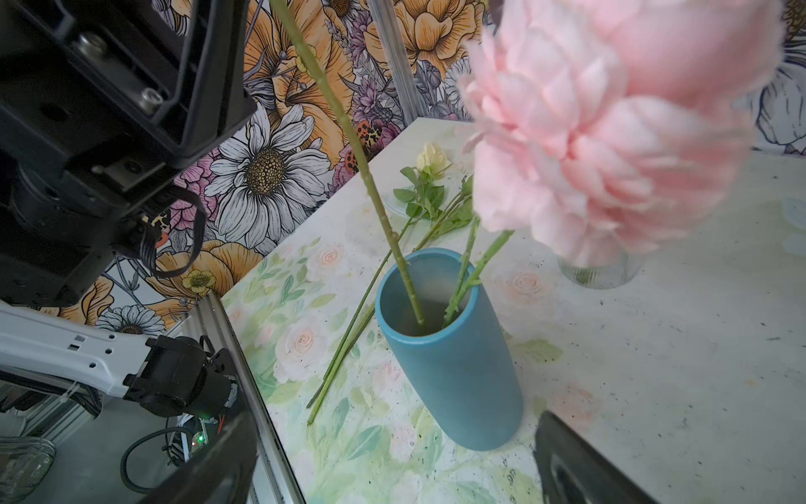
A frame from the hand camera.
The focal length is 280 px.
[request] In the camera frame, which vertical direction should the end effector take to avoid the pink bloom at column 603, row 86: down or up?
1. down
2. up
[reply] 1. down
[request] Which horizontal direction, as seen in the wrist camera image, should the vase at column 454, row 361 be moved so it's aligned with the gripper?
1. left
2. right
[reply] 1. left
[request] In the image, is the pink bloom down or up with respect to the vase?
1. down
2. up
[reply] 2. up
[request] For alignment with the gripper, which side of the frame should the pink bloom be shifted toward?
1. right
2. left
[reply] 2. left
